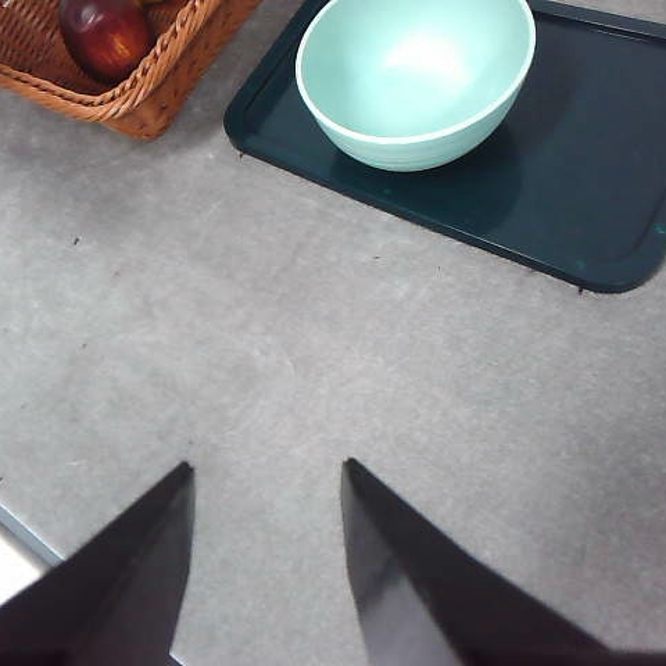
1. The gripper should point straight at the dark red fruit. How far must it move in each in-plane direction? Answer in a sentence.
To face the dark red fruit head-on, the hand should translate 10.1 cm to the left and 10.4 cm up.
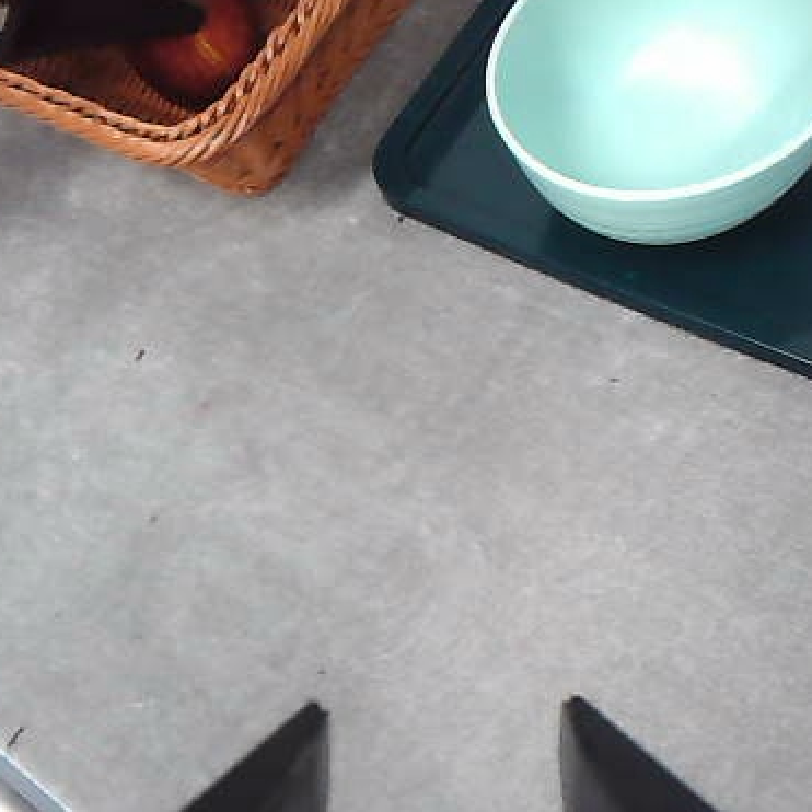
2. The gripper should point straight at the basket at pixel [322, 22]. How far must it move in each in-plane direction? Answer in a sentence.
To face the basket head-on, the hand should translate 4.4 cm to the left and 10.3 cm up.
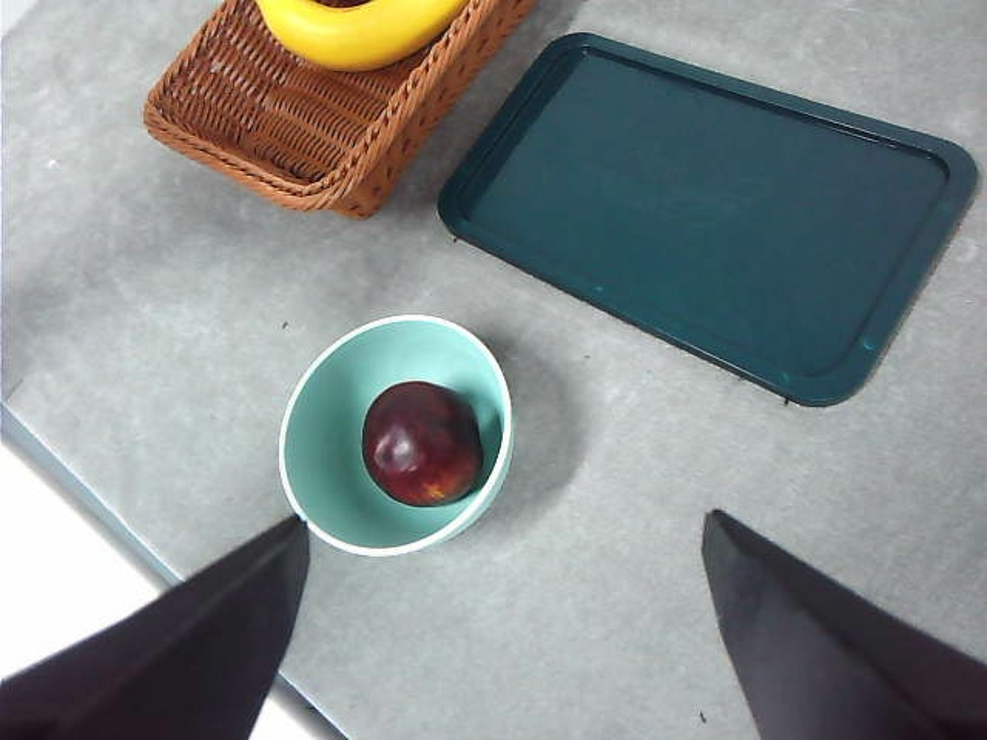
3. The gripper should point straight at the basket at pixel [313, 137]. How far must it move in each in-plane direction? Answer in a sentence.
To face the basket head-on, the hand should translate 13.5 cm to the left and 4.6 cm up.
